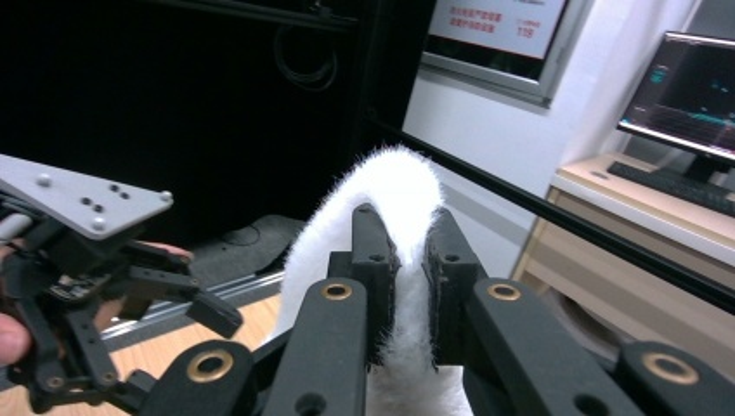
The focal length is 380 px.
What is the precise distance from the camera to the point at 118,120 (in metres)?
1.189

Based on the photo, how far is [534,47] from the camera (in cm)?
117.2

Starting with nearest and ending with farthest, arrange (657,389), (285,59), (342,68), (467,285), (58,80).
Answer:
(657,389) < (467,285) < (58,80) < (285,59) < (342,68)

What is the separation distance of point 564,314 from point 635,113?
0.939 metres

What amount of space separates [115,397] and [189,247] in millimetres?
1589

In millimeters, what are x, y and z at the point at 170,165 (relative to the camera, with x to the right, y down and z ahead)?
(-720, -155, 1379)

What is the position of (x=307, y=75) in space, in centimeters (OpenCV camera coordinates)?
(-23.2, -51.8, 147.4)

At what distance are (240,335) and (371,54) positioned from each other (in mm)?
1038

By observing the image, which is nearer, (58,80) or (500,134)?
(58,80)

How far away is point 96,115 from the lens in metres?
1.144

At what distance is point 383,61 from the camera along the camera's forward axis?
4.403 ft

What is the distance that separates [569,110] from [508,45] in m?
0.287

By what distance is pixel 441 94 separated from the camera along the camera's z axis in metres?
1.508

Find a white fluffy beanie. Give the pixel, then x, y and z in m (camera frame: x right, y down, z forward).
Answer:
(382, 208), at (0.005, 0.000, 0.112)

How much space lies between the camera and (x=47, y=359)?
190mm

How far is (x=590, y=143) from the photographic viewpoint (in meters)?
1.333

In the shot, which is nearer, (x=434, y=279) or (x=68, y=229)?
(x=434, y=279)

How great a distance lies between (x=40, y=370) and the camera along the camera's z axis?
186 millimetres
